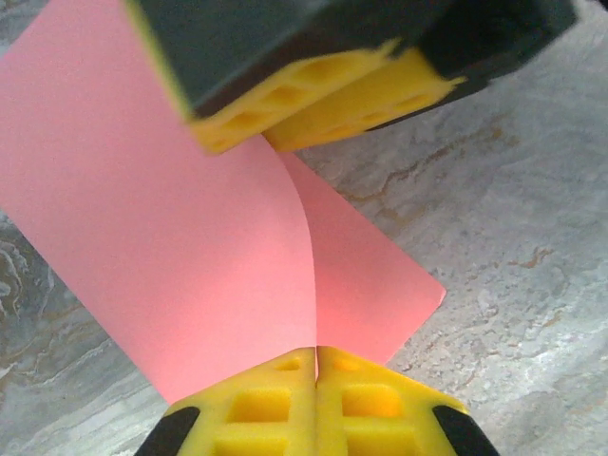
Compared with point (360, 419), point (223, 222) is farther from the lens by 84 mm.
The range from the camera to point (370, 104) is 92 mm.
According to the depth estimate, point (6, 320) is 148 mm from the camera.
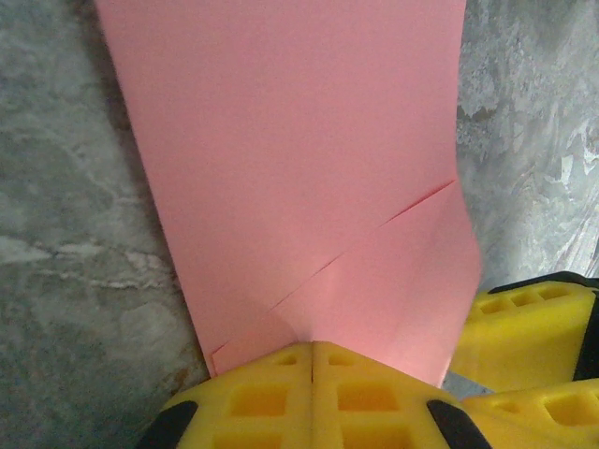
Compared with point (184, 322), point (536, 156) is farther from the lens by 122 mm.
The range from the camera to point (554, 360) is 146 mm.
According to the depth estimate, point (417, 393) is 64 mm from the camera.
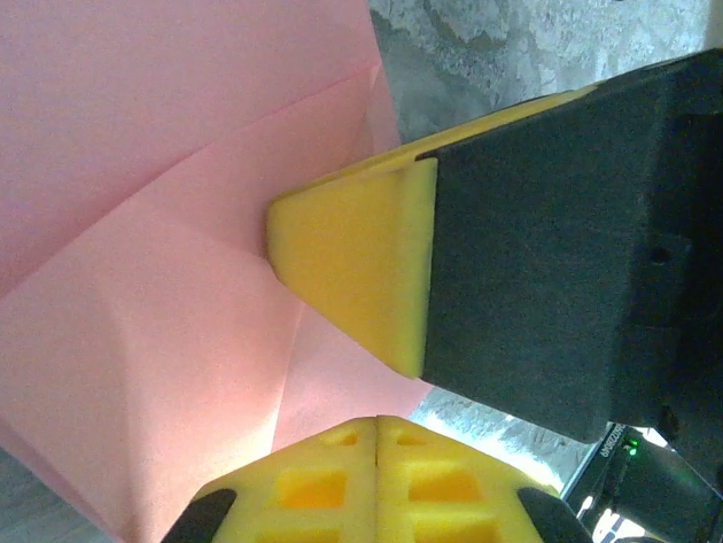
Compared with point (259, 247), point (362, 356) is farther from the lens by 30 mm.
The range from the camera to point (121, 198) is 73 mm.
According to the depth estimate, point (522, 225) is 64 mm from the camera.
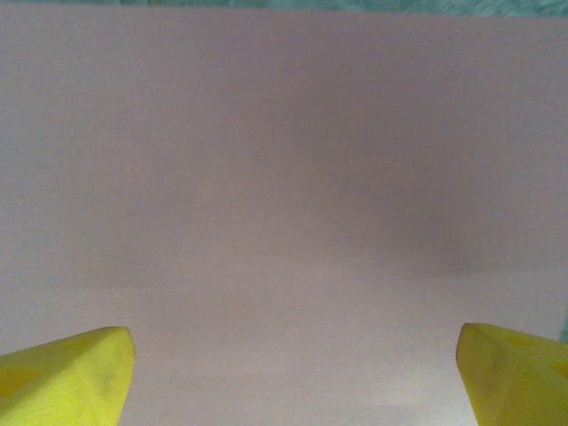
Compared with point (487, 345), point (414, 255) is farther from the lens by 29 mm.
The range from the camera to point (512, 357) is 71 mm.
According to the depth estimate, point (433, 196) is 102 mm from the camera.
